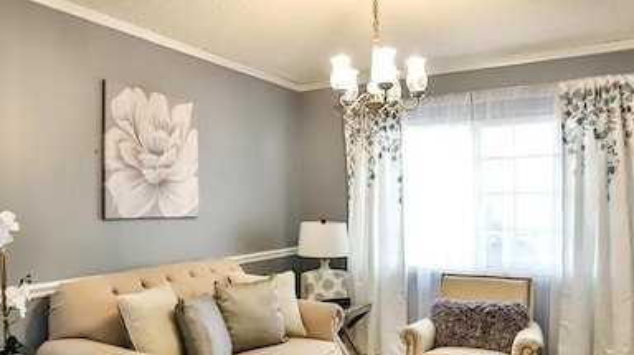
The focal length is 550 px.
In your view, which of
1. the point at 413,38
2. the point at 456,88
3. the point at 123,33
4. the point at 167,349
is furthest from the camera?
the point at 456,88

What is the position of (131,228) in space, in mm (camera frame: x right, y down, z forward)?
(-1150, 317, 3267)

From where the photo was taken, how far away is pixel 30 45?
8.87 feet

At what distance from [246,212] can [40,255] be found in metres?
1.92

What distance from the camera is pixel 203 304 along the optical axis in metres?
2.86

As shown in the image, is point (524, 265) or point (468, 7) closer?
point (468, 7)

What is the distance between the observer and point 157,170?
3446mm

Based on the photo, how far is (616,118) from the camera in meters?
4.00

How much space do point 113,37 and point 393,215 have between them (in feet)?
8.61

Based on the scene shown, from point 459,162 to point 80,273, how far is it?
116 inches

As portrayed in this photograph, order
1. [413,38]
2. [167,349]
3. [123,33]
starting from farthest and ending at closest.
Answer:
[413,38] > [123,33] > [167,349]

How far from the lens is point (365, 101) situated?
106 inches

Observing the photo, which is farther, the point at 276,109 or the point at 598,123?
the point at 276,109

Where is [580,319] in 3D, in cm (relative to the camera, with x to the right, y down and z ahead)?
(183, 100, 400)

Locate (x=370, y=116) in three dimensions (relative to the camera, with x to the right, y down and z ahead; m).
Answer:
(0.45, -0.52, 4.75)

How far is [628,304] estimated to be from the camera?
153 inches

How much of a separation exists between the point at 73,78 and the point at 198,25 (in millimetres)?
874

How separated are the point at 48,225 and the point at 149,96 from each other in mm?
1071

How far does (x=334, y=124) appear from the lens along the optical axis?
5.05m

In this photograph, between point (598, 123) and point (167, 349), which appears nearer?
point (167, 349)

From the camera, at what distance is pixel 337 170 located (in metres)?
5.03

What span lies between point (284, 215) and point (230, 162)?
3.07 feet

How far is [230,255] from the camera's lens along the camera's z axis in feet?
13.7
